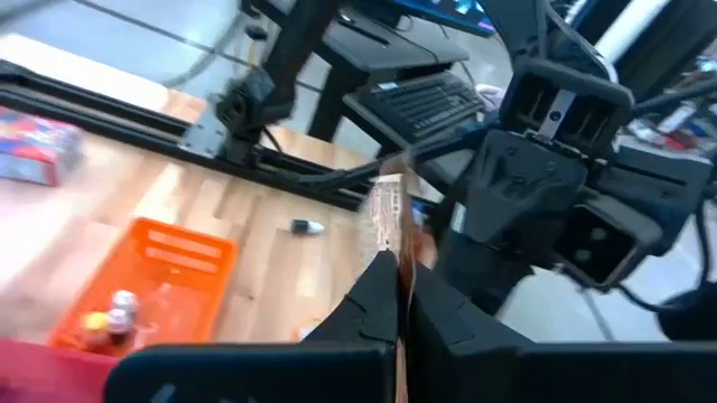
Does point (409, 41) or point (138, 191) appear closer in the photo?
point (138, 191)

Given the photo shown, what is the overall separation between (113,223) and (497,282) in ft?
1.441

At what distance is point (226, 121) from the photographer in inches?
20.52

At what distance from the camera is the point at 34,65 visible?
1.828 feet

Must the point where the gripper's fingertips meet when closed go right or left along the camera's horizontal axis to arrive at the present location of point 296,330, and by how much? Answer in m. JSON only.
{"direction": "left", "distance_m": 0.088}

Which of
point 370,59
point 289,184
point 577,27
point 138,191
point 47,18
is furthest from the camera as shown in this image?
point 47,18

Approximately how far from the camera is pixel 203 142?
566 mm

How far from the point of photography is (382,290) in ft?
0.260

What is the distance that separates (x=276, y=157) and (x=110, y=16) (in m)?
2.574

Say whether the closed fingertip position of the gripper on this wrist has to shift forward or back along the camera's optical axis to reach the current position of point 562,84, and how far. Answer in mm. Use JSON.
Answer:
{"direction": "forward", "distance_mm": 91}

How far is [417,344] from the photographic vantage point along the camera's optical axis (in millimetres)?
79

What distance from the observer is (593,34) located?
41.7 centimetres

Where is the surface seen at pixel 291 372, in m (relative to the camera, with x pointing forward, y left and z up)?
(0.036, 0.007, -0.016)

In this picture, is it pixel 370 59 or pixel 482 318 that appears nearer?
pixel 482 318

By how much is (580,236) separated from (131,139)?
577mm

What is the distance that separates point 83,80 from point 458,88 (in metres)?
0.867

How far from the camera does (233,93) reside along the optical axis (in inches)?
19.44

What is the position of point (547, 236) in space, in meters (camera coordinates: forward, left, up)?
(0.238, -0.122, -0.021)

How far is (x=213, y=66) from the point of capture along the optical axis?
237.2 cm

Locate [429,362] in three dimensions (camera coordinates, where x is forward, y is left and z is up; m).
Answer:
(0.070, -0.013, -0.030)

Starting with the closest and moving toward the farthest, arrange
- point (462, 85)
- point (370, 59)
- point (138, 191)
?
1. point (138, 191)
2. point (370, 59)
3. point (462, 85)

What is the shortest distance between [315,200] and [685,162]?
1.544ft

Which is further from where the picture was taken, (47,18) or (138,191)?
(47,18)

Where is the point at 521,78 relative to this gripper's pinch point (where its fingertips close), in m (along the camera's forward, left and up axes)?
(0.101, -0.083, 0.093)

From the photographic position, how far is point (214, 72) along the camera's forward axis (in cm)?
232.0

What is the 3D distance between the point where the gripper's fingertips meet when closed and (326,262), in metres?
0.426

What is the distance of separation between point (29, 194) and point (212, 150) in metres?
0.224
